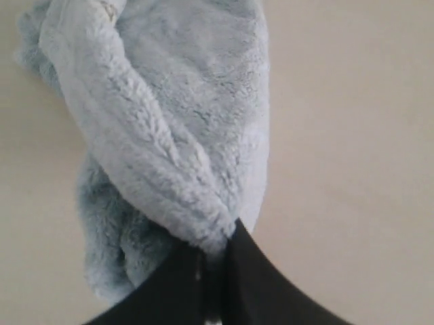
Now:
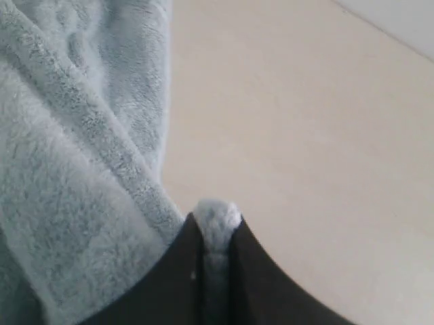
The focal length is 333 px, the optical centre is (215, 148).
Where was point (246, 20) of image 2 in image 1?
out of view
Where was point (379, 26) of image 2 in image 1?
out of view
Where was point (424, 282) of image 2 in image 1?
out of view
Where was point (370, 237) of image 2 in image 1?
out of view
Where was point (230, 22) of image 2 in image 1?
out of view
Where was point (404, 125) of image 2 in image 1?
out of view
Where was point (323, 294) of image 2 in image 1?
out of view
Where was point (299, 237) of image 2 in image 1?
out of view
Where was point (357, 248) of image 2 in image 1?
out of view
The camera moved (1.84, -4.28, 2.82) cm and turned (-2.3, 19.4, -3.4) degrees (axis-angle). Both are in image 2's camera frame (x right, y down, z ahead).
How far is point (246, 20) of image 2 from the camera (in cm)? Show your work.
Match in image 1: out of view, so can't triangulate
Depth by eye ≈ 28.6 cm
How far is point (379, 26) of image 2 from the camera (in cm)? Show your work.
Match in image 1: out of view, so can't triangulate
Depth by eye ≈ 32.3 cm
